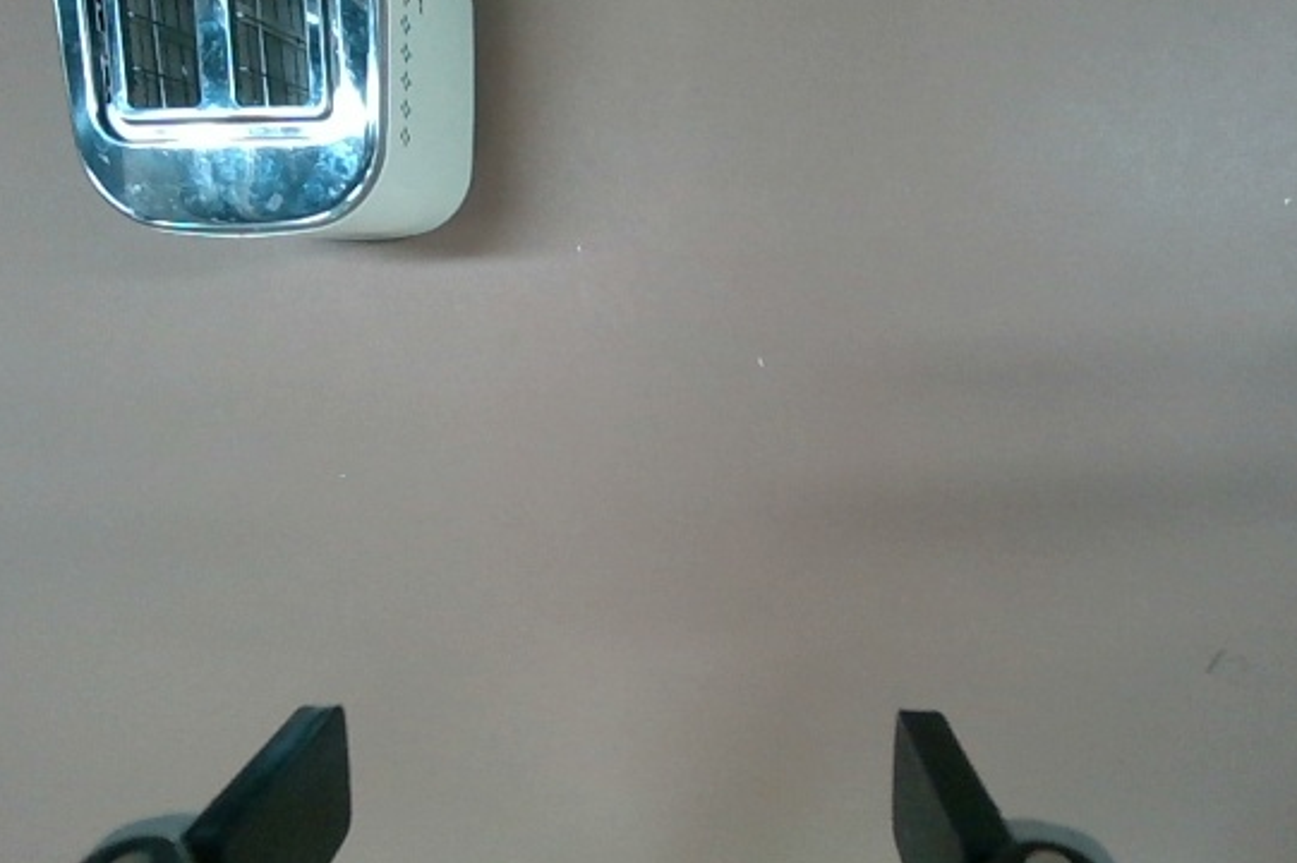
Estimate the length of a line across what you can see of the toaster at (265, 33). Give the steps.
Actual size: about 20.5 cm
Endpoints: (58, 33), (471, 33)
Apparent size = 471 - 58 = 413 px
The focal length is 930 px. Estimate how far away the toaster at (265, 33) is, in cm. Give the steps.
Distance from the camera = focal length * actual size / apparent size = 930 * 20.5 / 413 = 46.2 cm
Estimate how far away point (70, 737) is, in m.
0.684
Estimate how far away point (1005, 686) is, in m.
0.637
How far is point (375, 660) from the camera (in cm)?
66.0
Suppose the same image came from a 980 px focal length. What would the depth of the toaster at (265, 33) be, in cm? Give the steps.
Distance from the camera = focal length * actual size / apparent size = 980 * 20.5 / 413 = 48.6 cm
